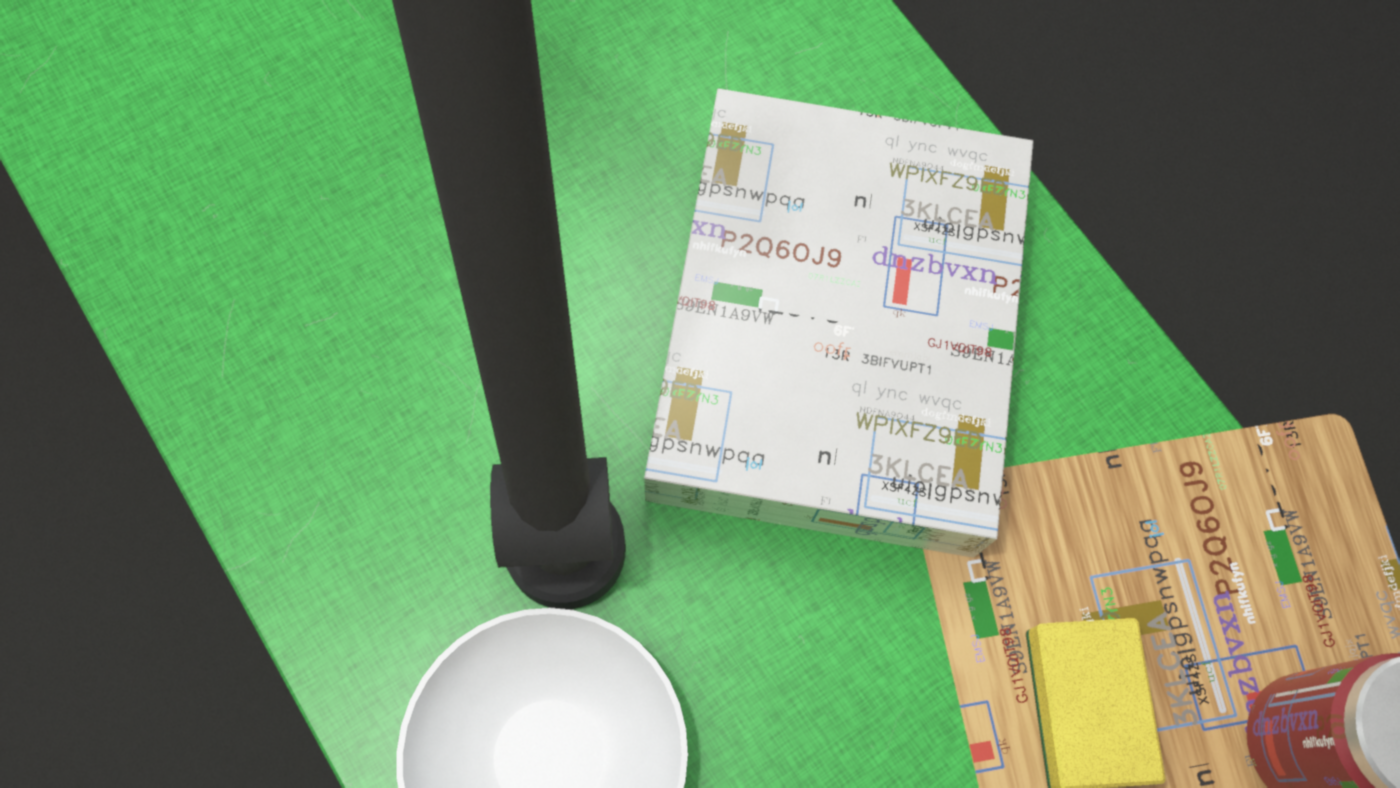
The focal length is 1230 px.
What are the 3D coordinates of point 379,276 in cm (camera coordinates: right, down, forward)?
(-21.0, -7.7, 80.6)

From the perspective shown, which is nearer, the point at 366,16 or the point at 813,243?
the point at 813,243

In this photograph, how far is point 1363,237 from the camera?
1561 mm

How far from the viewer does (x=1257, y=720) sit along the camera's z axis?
0.71 m

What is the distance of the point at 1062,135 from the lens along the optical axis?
62.72 inches

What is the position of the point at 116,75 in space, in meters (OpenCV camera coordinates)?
(-0.402, -0.219, 0.848)

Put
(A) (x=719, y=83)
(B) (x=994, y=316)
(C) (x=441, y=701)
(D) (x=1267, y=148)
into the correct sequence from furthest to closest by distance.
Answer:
(D) (x=1267, y=148) → (A) (x=719, y=83) → (B) (x=994, y=316) → (C) (x=441, y=701)

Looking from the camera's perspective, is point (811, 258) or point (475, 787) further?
point (811, 258)

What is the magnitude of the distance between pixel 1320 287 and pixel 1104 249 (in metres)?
0.27

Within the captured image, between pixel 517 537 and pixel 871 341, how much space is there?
0.25 metres

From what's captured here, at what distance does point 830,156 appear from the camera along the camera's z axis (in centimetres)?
78.2

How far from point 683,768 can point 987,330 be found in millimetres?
314

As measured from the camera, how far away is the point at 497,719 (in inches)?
28.14

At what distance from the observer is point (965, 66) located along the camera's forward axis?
1.62 meters

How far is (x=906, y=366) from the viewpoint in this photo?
29.06 inches

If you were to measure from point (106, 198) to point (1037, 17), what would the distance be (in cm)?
124.5

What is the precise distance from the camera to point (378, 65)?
0.86 m
